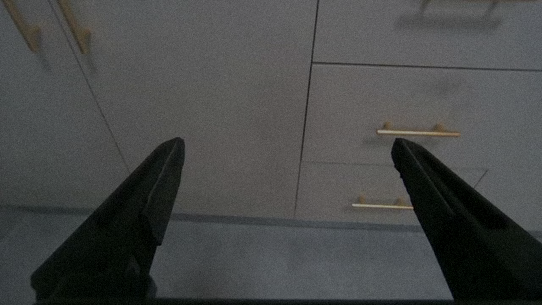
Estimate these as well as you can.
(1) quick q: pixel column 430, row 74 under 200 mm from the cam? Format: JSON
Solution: {"result": false}
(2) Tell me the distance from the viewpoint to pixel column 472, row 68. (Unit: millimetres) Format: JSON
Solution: {"result_mm": 451}
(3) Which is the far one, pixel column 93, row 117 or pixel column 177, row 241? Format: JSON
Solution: {"result": "pixel column 177, row 241"}
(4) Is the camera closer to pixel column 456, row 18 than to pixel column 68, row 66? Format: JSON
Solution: {"result": true}
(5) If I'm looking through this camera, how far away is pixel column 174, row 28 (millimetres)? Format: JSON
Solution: {"result_mm": 436}
